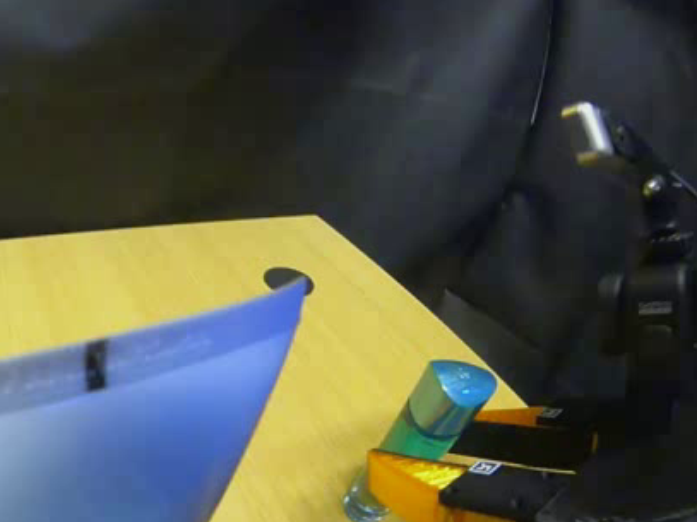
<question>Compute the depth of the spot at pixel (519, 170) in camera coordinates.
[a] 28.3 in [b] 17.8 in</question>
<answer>a</answer>
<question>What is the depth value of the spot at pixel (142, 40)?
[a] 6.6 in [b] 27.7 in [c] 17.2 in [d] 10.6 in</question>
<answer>c</answer>
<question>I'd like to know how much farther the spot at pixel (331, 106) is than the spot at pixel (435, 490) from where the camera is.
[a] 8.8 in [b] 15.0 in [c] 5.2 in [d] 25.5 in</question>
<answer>b</answer>
